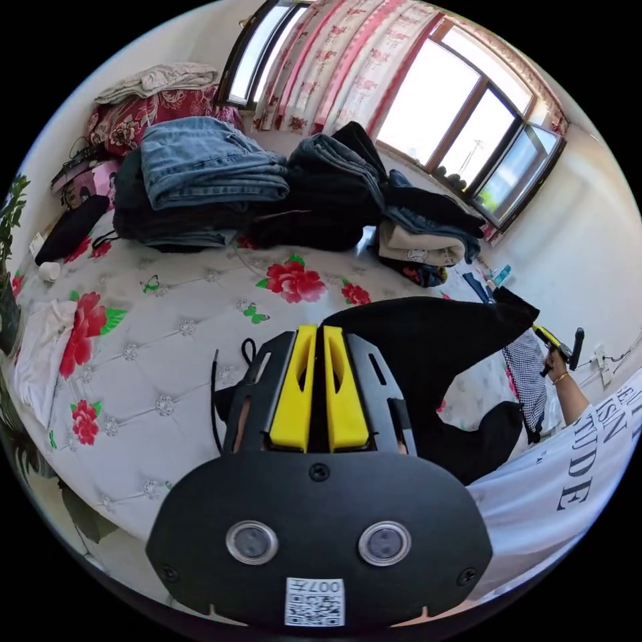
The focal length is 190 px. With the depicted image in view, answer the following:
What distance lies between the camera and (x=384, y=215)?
2.120 feet

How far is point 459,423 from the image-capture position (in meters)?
0.482

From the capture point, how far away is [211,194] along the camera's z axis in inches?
14.03

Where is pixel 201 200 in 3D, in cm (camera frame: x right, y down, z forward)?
(-30.6, -31.6, 35.2)

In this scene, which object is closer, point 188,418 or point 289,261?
point 188,418

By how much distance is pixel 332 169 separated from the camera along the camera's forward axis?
49.4 cm

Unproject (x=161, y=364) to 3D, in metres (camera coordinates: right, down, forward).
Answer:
(-0.356, 0.084, 0.318)

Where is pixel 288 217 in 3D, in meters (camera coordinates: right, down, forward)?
(-0.122, -0.383, 0.598)

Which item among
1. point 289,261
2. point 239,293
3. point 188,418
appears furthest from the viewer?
point 289,261

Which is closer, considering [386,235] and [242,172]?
[242,172]

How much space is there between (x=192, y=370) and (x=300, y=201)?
60.4cm

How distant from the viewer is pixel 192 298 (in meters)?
0.428

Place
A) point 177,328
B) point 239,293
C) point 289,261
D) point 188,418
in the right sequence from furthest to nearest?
point 289,261 > point 239,293 > point 177,328 > point 188,418

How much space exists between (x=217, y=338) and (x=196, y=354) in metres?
0.063

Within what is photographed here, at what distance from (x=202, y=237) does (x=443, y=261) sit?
3.057ft

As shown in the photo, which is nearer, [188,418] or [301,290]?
[188,418]

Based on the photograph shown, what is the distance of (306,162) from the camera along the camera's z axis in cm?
48.9

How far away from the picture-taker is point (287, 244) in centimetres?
66.7

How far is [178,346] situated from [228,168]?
45.0 cm

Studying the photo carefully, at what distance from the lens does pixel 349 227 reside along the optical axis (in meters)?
0.674

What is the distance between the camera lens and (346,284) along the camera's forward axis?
0.657 metres

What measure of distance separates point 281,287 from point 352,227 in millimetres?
384

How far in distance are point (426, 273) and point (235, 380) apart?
0.897 m
